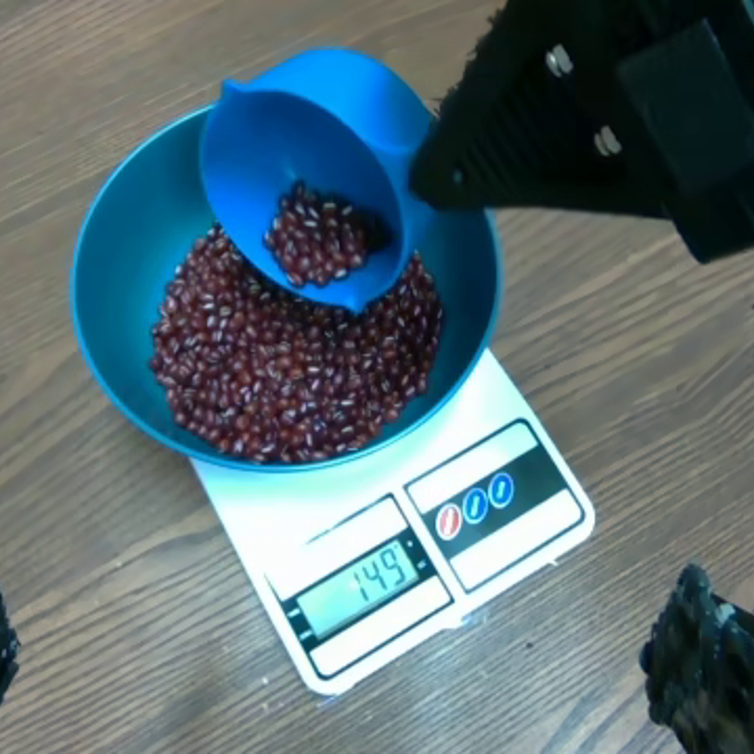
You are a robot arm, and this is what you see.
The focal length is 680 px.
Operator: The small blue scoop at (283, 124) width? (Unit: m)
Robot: 0.087 metres
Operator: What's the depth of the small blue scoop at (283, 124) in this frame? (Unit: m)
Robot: 0.247 metres
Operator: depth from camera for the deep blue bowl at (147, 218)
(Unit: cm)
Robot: 30.2 centimetres
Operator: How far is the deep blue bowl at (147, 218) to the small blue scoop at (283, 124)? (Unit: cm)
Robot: 8.8 centimetres
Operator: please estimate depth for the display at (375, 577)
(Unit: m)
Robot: 0.303 metres
